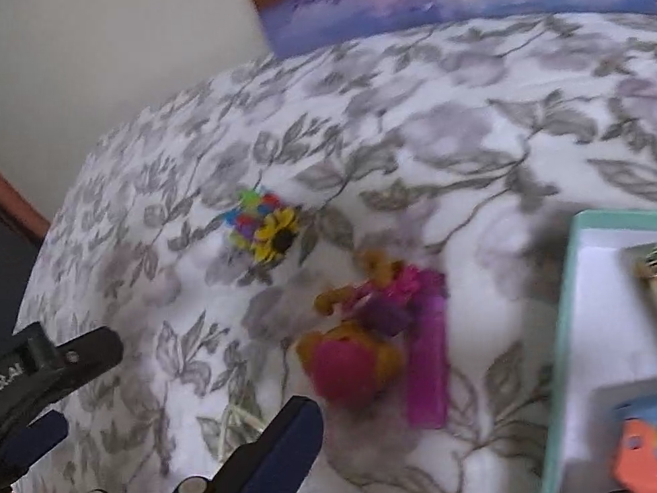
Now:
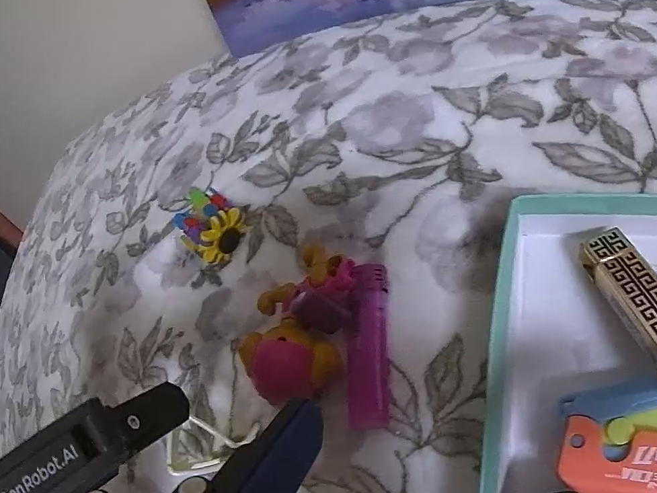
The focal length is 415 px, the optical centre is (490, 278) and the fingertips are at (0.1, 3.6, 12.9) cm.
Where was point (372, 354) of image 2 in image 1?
[433, 357]
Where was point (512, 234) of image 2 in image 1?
[574, 247]
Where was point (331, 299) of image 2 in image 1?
[395, 303]
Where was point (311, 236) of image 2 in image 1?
[368, 240]
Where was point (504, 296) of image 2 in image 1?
[568, 306]
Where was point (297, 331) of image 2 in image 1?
[359, 332]
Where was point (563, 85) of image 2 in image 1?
[615, 104]
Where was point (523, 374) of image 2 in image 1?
[580, 380]
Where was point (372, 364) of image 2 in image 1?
[432, 367]
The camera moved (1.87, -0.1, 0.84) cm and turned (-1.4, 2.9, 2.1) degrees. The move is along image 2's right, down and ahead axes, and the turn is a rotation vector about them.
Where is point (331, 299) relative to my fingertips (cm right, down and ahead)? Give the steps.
Same point in image 1: (395, 303)
Lens distortion: too large to triangulate
Depth ≈ 17.8 cm
Right of the camera ≈ -7.2 cm
Down from the camera ≈ 1.0 cm
Offset = (right, down, depth) − fingertips = (-7.2, 1.0, 17.8) − (0.1, 3.6, 12.9) = (-7.3, -2.6, 4.9) cm
Would closing now pinch that exact spot? no
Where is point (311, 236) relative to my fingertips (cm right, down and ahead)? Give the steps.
Same point in image 1: (368, 240)
Lens distortion: too large to triangulate
Depth ≈ 22.1 cm
Right of the camera ≈ -10.3 cm
Down from the camera ≈ -2.4 cm
Offset = (right, down, depth) − fingertips = (-10.3, -2.4, 22.1) − (0.1, 3.6, 12.9) = (-10.4, -6.0, 9.2) cm
Would closing now pinch that exact spot? no
